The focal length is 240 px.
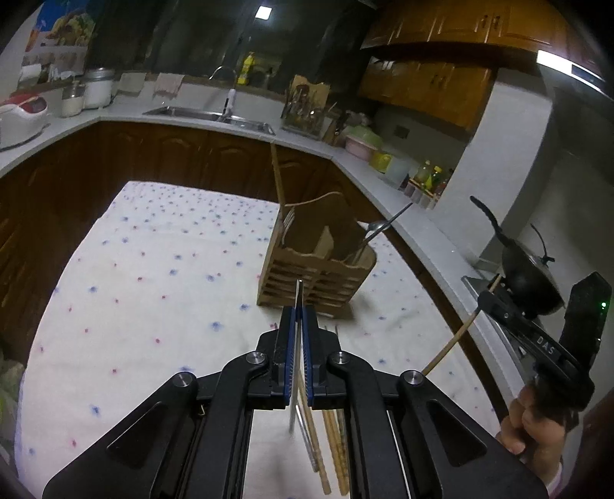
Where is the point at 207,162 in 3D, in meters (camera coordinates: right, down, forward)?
(-0.491, -0.500, 1.198)

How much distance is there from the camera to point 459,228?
0.810m

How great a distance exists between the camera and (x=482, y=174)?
703mm

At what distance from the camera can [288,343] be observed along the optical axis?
0.094 meters

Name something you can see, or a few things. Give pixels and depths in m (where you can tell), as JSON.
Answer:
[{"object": "cloth-covered counter", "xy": [154, 269], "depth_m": 0.337}, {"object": "metal chopstick", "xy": [298, 296]}, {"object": "wooden holder", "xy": [319, 276], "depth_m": 0.333}]

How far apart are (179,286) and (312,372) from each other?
0.317 meters

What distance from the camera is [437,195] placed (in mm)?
1036

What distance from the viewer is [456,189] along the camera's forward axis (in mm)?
834

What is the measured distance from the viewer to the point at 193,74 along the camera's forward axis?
132.0 centimetres

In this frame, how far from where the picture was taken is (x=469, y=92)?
662mm

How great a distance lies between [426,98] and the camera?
3.023 feet

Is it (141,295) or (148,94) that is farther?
(148,94)

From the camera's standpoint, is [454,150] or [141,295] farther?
[454,150]

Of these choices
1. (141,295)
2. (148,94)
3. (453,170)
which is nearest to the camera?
(141,295)

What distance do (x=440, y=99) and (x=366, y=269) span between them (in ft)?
3.687

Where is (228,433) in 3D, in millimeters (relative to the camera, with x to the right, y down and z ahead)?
(-17, 47, 46)

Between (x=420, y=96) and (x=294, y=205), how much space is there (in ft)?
4.029

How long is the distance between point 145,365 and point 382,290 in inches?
18.52
